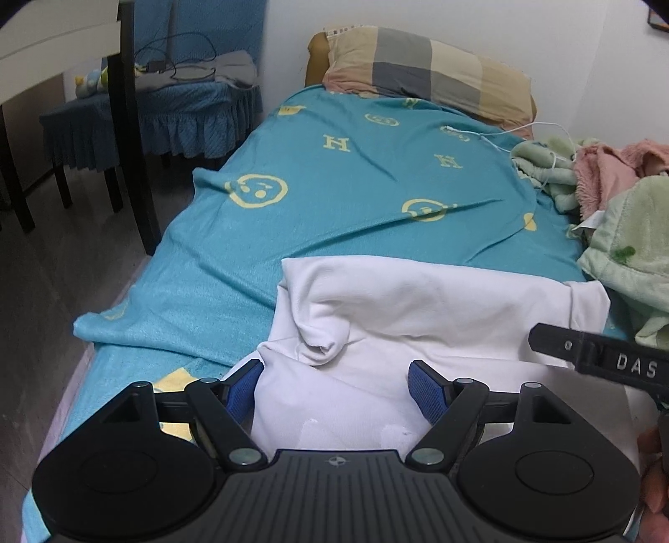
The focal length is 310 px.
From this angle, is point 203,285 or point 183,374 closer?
point 183,374

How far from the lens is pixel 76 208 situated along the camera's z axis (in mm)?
868

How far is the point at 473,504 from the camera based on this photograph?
0.04 m

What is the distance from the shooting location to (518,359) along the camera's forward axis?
17.8 cm

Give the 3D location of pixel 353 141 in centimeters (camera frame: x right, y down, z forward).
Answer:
(2.6, -24.2, 46.2)

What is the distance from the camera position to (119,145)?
0.52 m

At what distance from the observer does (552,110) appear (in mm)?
889

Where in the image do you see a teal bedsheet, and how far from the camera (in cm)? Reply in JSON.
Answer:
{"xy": [343, 188], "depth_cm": 35.1}

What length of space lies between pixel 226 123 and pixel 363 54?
0.45 m

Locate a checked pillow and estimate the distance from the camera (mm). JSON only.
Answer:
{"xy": [427, 75], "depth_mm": 706}

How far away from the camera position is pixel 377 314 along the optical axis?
0.17m

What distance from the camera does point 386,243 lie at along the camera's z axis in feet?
0.95

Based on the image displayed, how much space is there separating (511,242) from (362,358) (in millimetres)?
282

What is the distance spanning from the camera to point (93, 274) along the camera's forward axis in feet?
2.29

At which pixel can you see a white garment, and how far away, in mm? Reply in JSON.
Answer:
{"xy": [418, 305], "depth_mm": 169}

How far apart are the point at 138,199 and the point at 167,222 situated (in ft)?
0.74

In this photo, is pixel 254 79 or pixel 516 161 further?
pixel 254 79

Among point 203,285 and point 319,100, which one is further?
point 319,100

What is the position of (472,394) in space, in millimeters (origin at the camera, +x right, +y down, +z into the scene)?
(43, 33, 89)

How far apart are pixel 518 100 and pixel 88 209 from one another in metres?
1.57

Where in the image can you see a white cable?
(509, 131)
